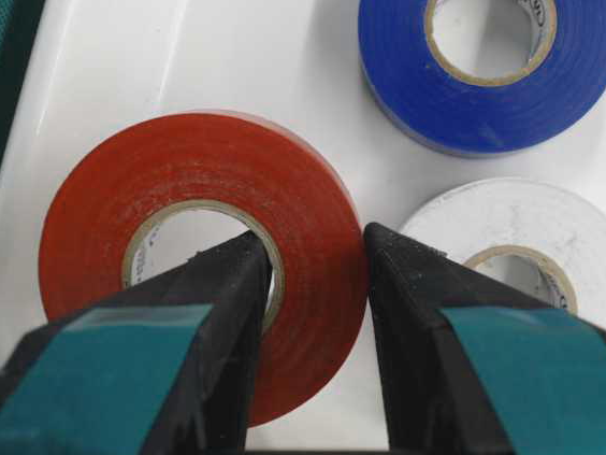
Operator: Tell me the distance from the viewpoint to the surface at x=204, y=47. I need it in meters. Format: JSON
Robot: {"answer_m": 0.221}
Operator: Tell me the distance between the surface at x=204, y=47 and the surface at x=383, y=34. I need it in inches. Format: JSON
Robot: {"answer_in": 2.3}
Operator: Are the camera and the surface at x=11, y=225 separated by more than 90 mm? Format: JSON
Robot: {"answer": true}
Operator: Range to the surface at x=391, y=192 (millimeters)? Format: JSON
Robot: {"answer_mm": 215}
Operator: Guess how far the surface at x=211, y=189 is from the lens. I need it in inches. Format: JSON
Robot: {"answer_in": 5.8}
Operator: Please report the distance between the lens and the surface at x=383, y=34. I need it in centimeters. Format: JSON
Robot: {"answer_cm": 19.9}
